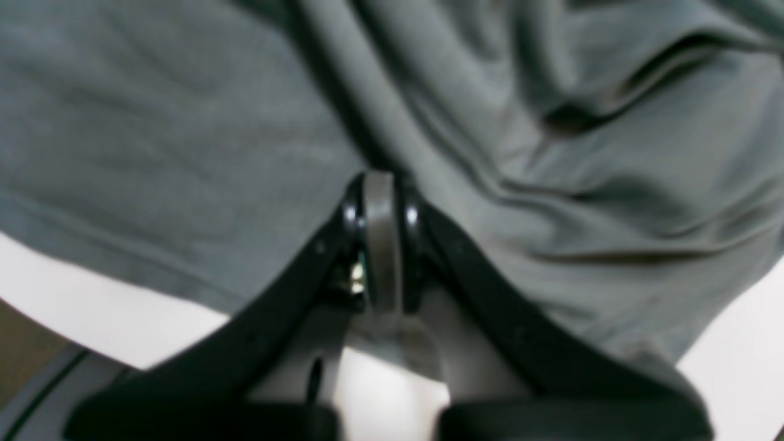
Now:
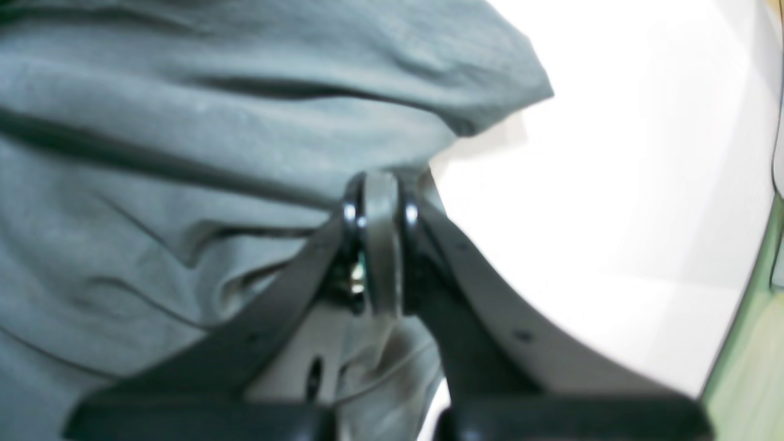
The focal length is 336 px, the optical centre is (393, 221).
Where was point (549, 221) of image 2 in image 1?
out of view
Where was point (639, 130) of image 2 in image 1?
out of view
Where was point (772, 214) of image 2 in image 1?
out of view
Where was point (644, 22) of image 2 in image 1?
out of view
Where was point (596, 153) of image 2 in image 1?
out of view
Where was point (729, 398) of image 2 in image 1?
out of view
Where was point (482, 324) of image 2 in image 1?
on the gripper
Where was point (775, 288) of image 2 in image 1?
out of view
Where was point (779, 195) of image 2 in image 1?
out of view
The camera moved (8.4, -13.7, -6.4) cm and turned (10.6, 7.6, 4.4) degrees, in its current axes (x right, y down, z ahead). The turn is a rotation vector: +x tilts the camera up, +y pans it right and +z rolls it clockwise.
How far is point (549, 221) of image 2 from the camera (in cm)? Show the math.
Same point in image 1: out of view, so can't triangulate
Depth: about 25.6 cm
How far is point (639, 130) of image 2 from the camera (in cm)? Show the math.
Same point in image 1: out of view, so can't triangulate
Depth: about 28.4 cm
